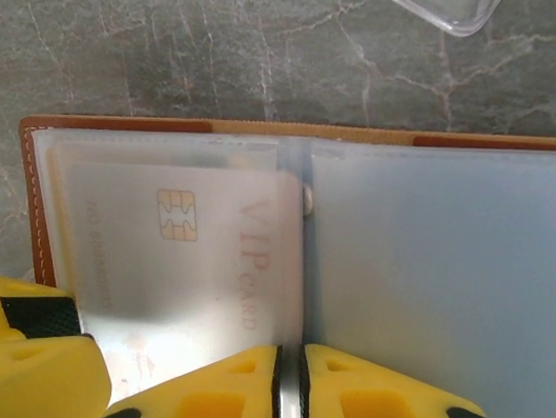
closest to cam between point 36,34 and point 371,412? Pretty sure it's point 371,412.
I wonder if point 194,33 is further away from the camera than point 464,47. Yes
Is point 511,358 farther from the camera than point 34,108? No
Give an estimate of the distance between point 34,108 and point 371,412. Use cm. They're about 11.4 cm apart.
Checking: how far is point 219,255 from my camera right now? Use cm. It's roughly 8.9 cm from the lens.
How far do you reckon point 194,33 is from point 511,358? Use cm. They're about 9.1 cm apart.
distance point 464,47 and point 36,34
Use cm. ~10.4 cm
